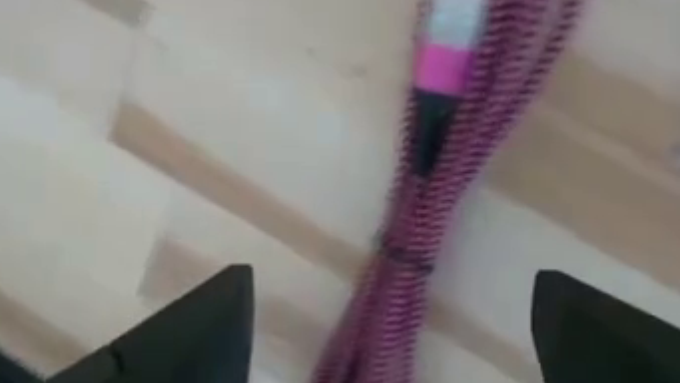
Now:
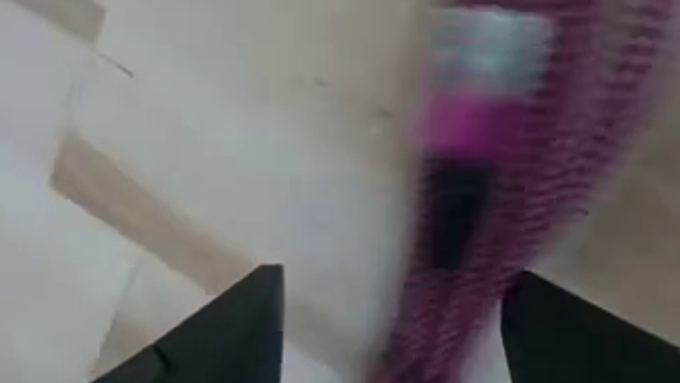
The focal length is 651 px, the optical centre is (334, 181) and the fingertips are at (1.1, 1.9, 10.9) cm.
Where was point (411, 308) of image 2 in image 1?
[399, 211]
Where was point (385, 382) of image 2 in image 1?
[377, 279]
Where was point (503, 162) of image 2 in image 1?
[463, 93]
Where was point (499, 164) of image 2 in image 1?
[460, 95]
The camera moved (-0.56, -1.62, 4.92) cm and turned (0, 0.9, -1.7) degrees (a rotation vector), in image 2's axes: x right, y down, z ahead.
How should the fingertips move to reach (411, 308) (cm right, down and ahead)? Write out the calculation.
Same point in image 1: (399, 211)
Lens distortion: small
Corrected for the turn = (399, 211) rotated by (0, -0.9, 1.7) degrees = (388, 213)
Parallax in y = 213 − 308 = -95 px
Pixels from centre = 213 − 181 = 32 px
Depth = (focal length × move down − pixels from centre × move ahead) ÷ parallax = (651 × (-1.62) − 32 × 4.92) ÷ (-95) = (-1054.62 − 157.44) ÷ (-95) = -1212.06 ÷ (-95) = 12.8 cm
Right of the camera = (x − centre x) × depth ÷ focal length = (411 − 334) × 12.8 ÷ 651 = 1.5 cm
Down from the camera = (y − centre y) × depth ÷ focal length = (308 − 181) × 12.8 ÷ 651 = 2.5 cm
Offset = (right, down, depth) − fingertips = (1.5, 2.5, 12.8) − (1.1, 1.9, 10.9) = (0.4, 0.6, 1.9) cm
Between the fingers? maybe
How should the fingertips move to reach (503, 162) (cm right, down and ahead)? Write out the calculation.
Same point in image 1: (463, 93)
Lens distortion: small
Corrected for the turn = (463, 93) rotated by (0, -0.9, 1.7) degrees = (455, 97)
Parallax in y = 97 − 162 = -65 px
Pixels from centre = 97 − 181 = -84 px
Depth = (focal length × move down − pixels from centre × move ahead) ÷ parallax = (651 × (-1.62) − (-84) × 4.92) ÷ (-65) = (-1054.62 − (-413.28)) ÷ (-65) = -641.34 ÷ (-65) = 9.9 cm
Right of the camera = (x − centre x) × depth ÷ focal length = (503 − 334) × 9.9 ÷ 651 = 2.6 cm
Down from the camera = (y − centre y) × depth ÷ focal length = (162 − 181) × 9.9 ÷ 651 = -0.3 cm
Offset = (right, down, depth) − fingertips = (2.6, -0.3, 9.9) − (1.1, 1.9, 10.9) = (1.5, -2.2, -1.0) cm
Between the fingers? no
